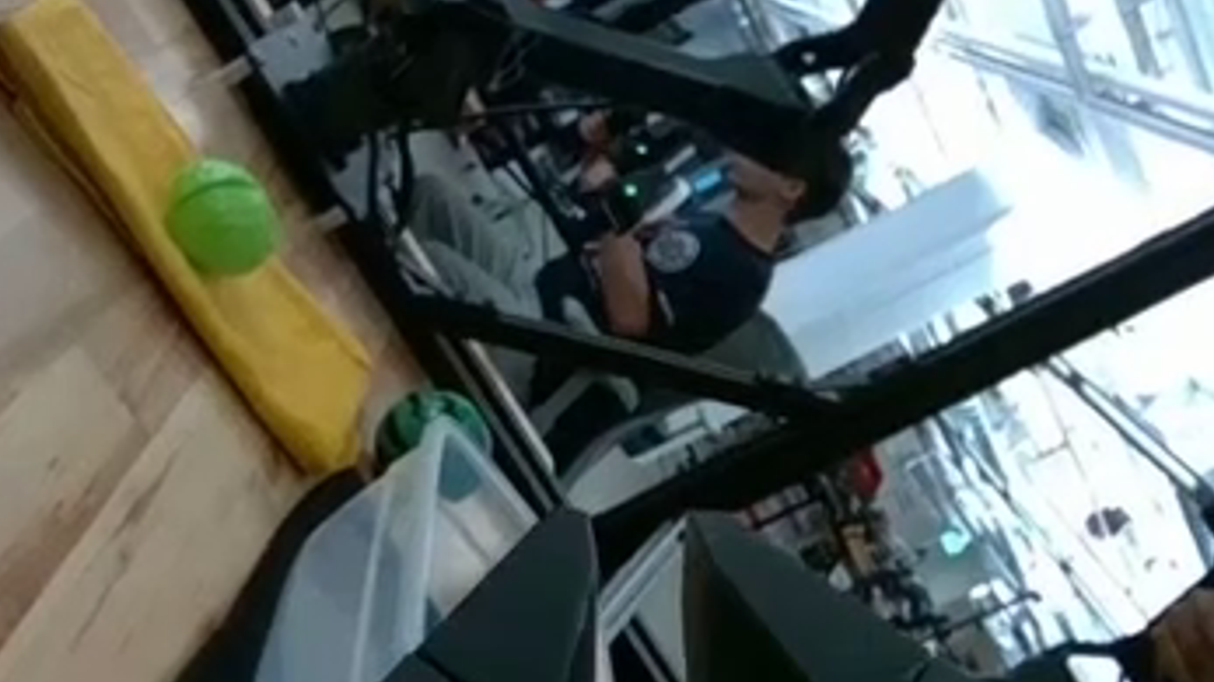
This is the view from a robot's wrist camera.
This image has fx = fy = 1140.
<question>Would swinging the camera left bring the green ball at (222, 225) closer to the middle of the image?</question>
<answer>Yes</answer>
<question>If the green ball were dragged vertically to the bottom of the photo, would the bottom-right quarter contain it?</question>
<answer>No</answer>
